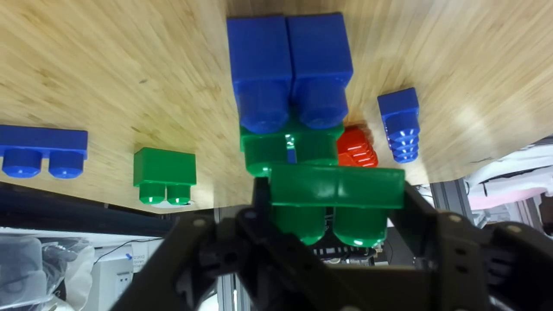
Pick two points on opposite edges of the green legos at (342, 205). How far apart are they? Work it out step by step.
Actual size: about 5.6 cm
Endpoints: (271, 203), (395, 208)
Apparent size = sqrt((395 - 271)^2 + (208 - 203)^2) = 124 px
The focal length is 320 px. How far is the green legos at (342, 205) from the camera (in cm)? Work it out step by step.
Depth = focal length * actual size / apparent size = 320 * 5.6 / 124 = 14.5 cm
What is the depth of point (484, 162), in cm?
59.9
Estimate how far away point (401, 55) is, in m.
0.21
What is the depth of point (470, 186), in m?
1.09
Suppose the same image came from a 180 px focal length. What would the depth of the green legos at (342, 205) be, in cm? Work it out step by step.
Depth = focal length * actual size / apparent size = 180 * 5.6 / 124 = 8.1 cm
